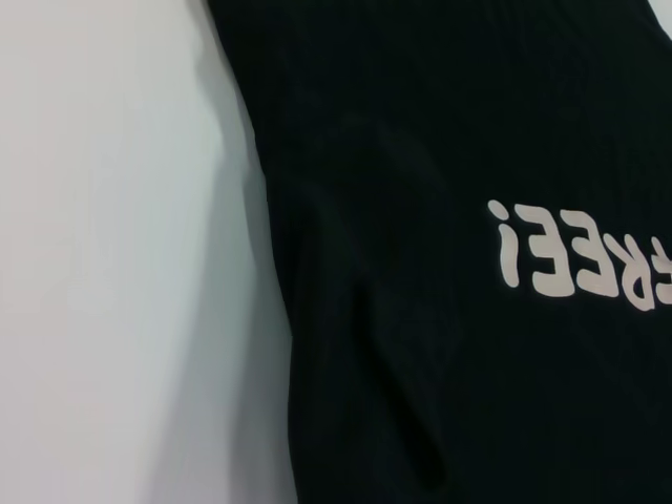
Which is closest to the camera between pixel (318, 355) and pixel (327, 161)? Reply in plain English. Looks like pixel (318, 355).
depth from camera for pixel (239, 214)
Reply in plain English. 0.247 metres from the camera.
Guess how far pixel (82, 42) is from the lens. Reply in plain English. About 0.242 metres.
Compute the depth of pixel (149, 209) in camera coordinates. Reply in plain English. I'd estimate 0.226 metres.
